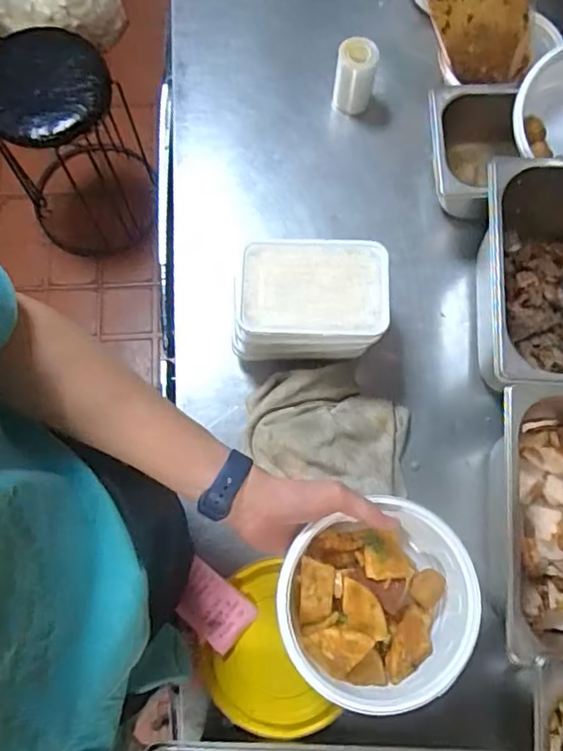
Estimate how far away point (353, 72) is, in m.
0.784
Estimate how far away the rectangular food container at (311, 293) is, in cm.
68.6
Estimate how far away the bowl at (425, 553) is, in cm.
51.0
